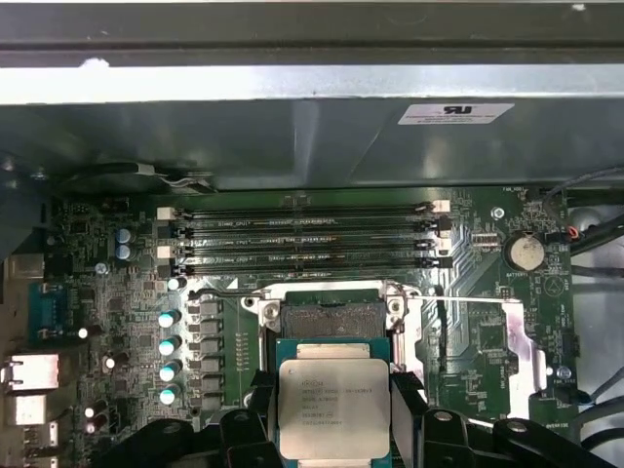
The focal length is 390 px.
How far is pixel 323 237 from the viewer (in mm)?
222

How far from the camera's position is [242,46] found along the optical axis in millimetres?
73

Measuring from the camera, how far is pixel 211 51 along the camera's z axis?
2.88 inches

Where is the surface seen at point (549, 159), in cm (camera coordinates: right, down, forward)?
(10.8, -3.6, 17.4)

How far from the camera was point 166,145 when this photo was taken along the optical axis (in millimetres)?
146

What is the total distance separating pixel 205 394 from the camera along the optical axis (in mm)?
213

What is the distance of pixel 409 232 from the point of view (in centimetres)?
22.2

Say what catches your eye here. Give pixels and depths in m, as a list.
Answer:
- round silver coin battery (524, 253): 0.222 m
- green motherboard (118, 322): 0.217 m

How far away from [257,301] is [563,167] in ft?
0.57

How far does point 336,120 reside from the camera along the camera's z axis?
0.381 feet

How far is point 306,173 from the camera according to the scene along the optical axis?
18.8cm

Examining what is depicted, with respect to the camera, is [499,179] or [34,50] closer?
[34,50]

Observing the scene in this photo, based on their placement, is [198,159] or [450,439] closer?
[450,439]

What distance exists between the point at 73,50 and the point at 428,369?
21.8 cm

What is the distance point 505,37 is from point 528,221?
0.595 ft

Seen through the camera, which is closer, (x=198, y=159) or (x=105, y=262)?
(x=198, y=159)

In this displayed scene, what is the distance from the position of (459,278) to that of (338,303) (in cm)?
7.3

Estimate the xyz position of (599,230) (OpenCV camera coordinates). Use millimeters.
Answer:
(179, -5, 238)
